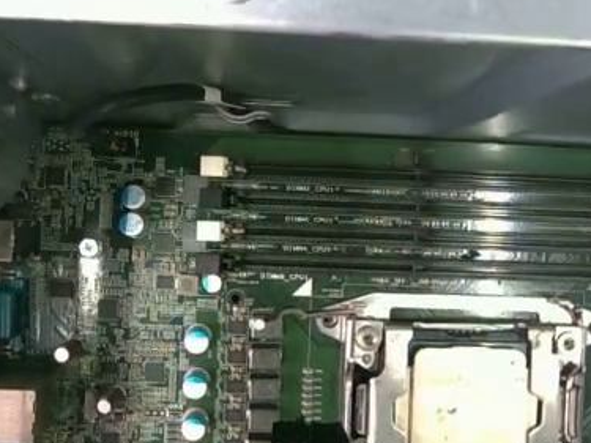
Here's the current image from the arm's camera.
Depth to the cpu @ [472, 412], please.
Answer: 8.4 inches
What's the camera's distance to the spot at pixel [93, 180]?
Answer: 8.3 inches
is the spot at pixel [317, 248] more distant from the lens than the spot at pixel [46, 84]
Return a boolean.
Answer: true
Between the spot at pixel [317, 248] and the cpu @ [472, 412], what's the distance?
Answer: 3.0 inches
